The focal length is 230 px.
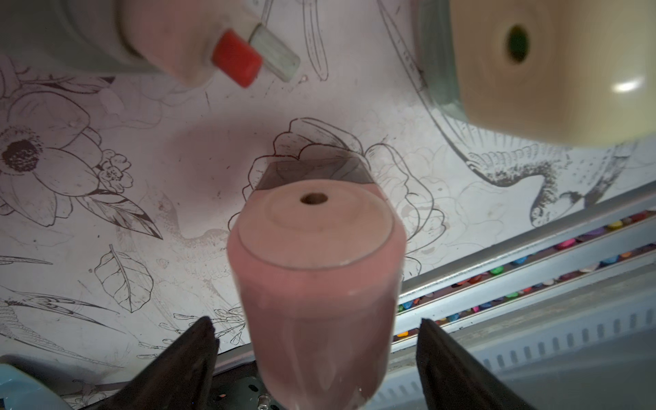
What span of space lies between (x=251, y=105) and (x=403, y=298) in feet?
0.54

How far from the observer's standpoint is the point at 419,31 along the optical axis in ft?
0.35

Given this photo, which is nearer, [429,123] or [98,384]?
[429,123]

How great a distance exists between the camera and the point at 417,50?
10.9cm

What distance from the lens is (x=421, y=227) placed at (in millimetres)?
151

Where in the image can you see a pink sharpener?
(311,228)

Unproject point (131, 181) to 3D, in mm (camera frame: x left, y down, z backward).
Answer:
(109, -11, -135)

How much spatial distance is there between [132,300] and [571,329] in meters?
0.36

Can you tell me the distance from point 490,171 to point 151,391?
6.93 inches

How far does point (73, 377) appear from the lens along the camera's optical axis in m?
0.22

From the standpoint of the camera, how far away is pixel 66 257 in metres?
0.16

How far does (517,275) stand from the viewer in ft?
0.56

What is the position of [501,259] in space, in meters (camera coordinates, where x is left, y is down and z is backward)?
(-0.130, 0.039, -0.162)

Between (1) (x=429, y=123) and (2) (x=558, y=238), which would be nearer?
(1) (x=429, y=123)

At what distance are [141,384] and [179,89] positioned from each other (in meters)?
0.11

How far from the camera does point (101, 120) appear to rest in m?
0.12

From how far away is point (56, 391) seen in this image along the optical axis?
0.23 m

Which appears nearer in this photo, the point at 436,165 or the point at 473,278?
the point at 436,165
